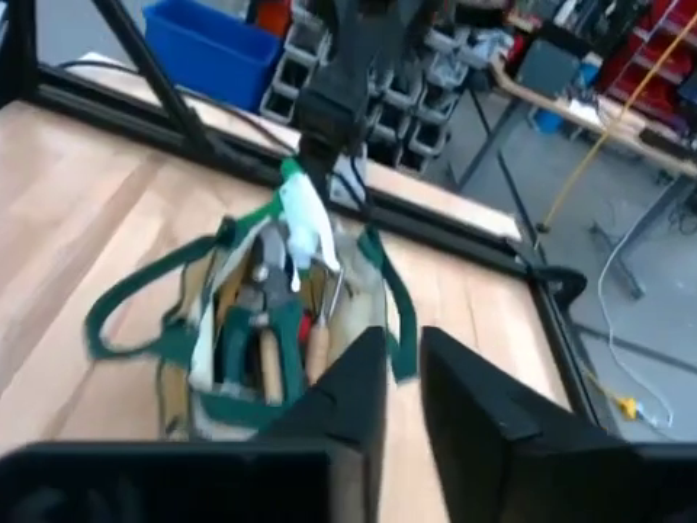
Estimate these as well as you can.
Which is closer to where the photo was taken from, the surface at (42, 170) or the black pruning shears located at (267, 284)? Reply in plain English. The black pruning shears located at (267, 284) is closer.
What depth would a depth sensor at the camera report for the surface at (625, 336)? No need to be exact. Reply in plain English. The camera is 2251 millimeters from the surface at (625, 336).
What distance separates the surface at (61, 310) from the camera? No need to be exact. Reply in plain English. Roughly 387 millimeters from the viewpoint.
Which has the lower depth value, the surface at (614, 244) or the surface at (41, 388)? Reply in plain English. That would be the surface at (41, 388).
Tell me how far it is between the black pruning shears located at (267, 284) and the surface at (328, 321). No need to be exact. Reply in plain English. ~48 millimeters
